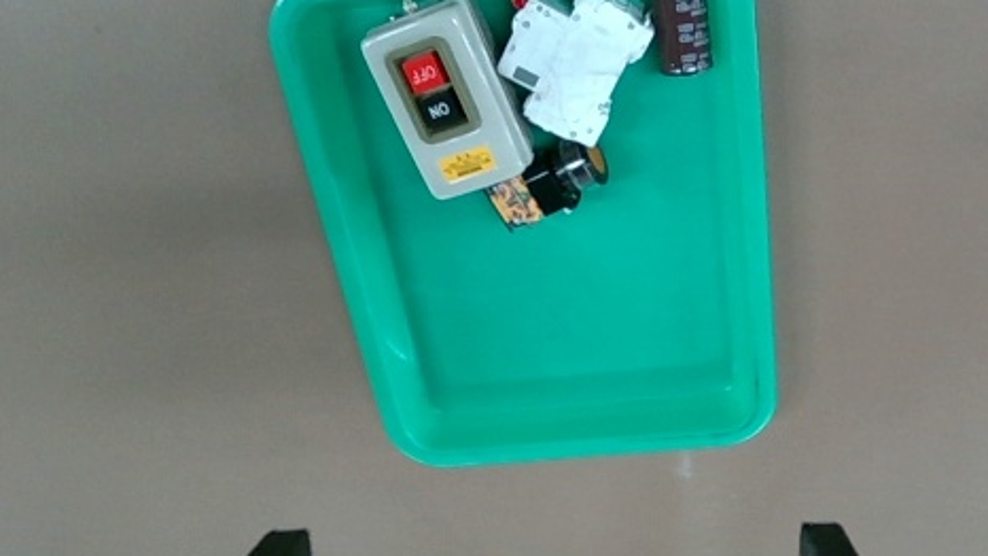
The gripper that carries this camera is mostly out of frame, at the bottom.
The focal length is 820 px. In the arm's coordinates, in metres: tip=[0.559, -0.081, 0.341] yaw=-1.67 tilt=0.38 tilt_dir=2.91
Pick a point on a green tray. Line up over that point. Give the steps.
Green tray: pixel (609, 327)
Going straight down, the gripper lands at: (622, 71)
Gap right in the picture ≈ -0.011 m
Gap up in the picture ≈ -0.174 m
Picture right, in the arm's axes = (cos(yaw), sin(yaw)) = (cos(-1.67), sin(-1.67)) = (-0.099, -0.995)
Picture up, in the arm's axes = (-sin(yaw), cos(yaw)) = (0.995, -0.099)
Move = gap right × picture right + gap up × picture up = -0.011 × (-0.099, -0.995) + (-0.174) × (0.995, -0.099) = (-0.172, 0.028) m
Goal = tip + move = (0.559, -0.081) + (-0.172, 0.028) = (0.387, -0.053) m
Length of the move = √((-0.172)² + 0.028²) = 0.174 m
Lined up before the move (within 0.02 m)? 0.174 ≥ 0.02, so no
